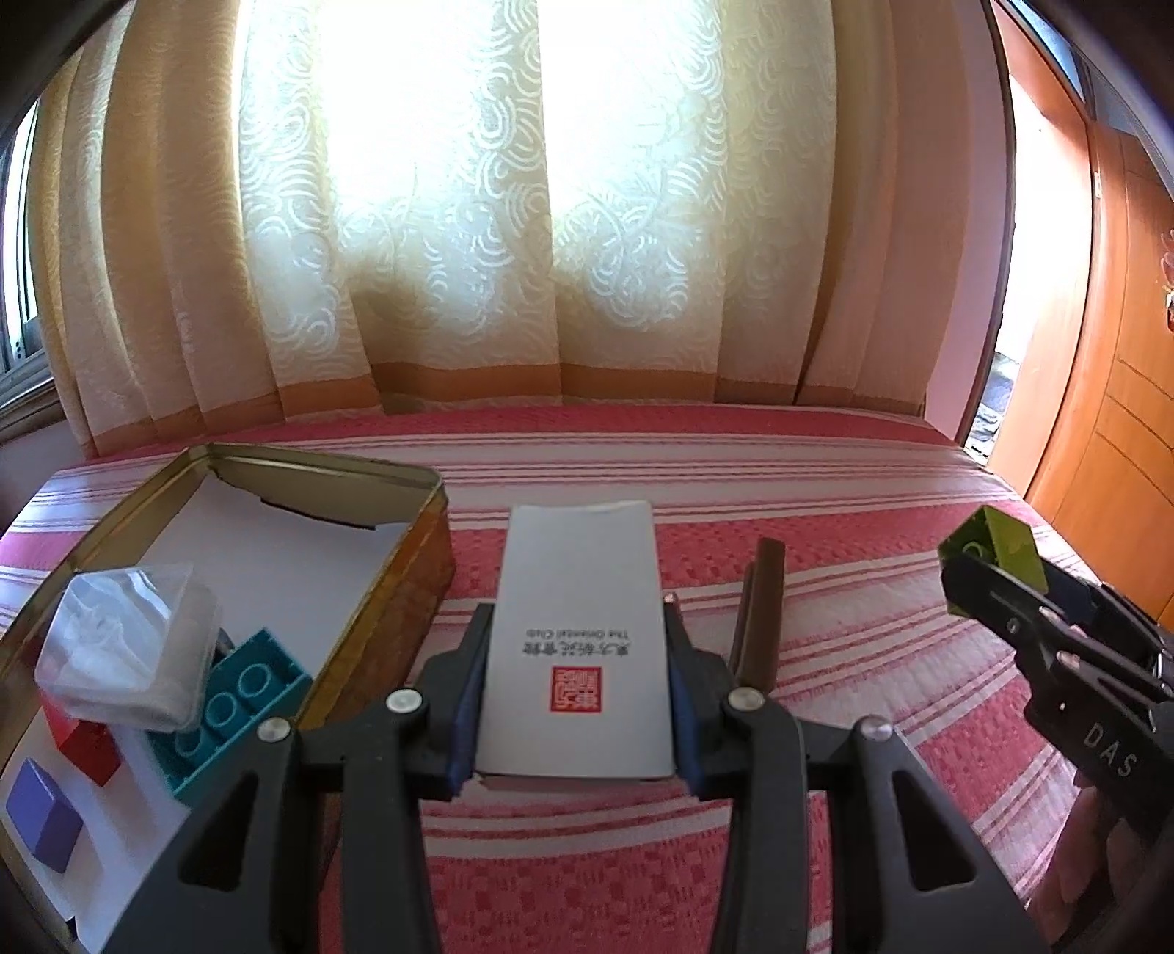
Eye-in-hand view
If something struck the striped red bedcover at (808, 470) on its right as seen in the photo, would the striped red bedcover at (808, 470) move toward the edge or the middle of the frame? Return JSON. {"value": "the middle"}
Suppose the teal building brick at (235, 705) gets bumped leftward in the photo. Does that move it toward the centre? Return JSON. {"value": "no"}
Which half of the photo could you skip when looking for the teal building brick at (235, 705), left or right? Return JSON. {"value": "right"}
